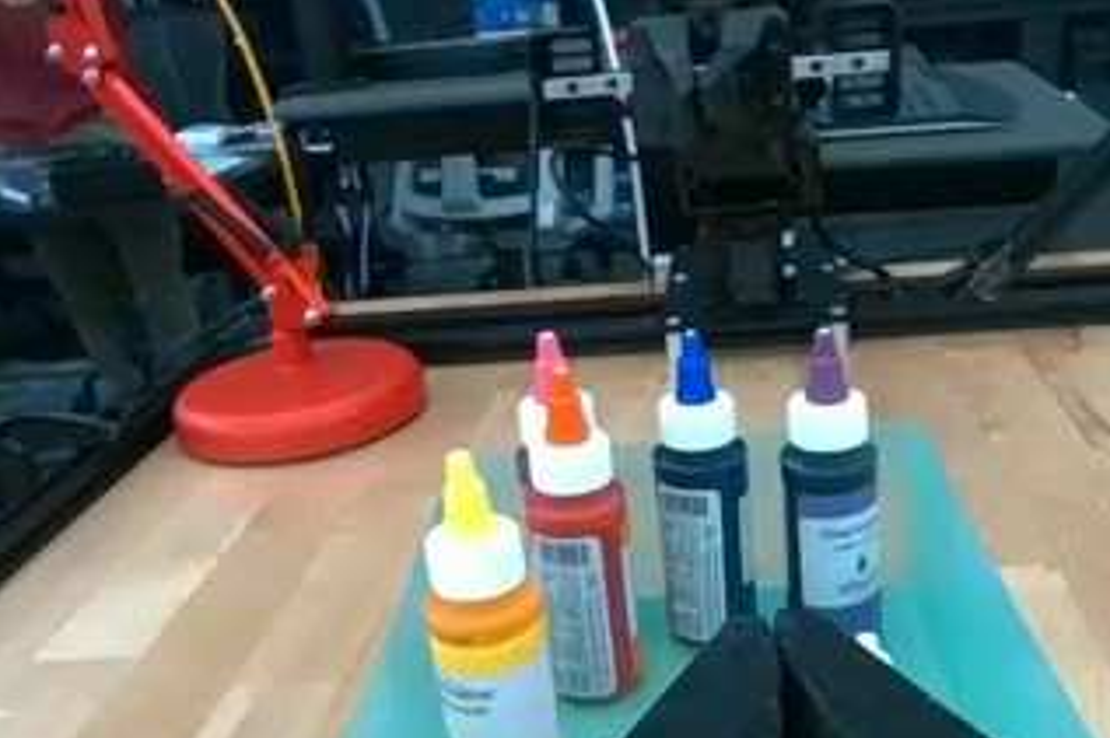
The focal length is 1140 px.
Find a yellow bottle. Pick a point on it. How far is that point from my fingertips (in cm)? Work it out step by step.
Where the fingertips would meet: at (780, 663), depth ≈ 11.0 cm
Yellow bottle: at (484, 641), depth ≈ 33.5 cm
Ahead = object depth - fingertip depth = 33.5 - 11.0 = 22.5 cm
Right of the fingertips ≈ -6.6 cm
Down from the fingertips ≈ 3.3 cm
Distance = √(ahead² + right² + down²) = √(22.5² + (-6.6)² + 3.3²) = 23.7 cm
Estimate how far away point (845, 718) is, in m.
0.079
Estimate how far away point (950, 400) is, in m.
0.640
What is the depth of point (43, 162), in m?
1.686
